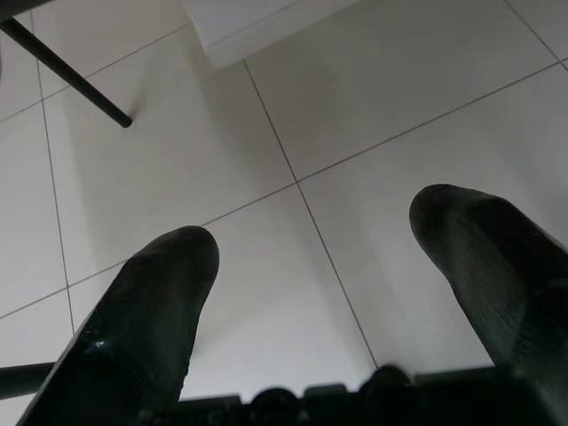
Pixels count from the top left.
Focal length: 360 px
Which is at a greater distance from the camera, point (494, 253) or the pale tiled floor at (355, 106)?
The pale tiled floor at (355, 106)

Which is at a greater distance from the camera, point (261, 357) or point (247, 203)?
Point (247, 203)

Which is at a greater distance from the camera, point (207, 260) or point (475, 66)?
Point (475, 66)

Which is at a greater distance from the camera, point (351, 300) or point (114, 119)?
Point (114, 119)

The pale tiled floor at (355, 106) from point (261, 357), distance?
56 cm

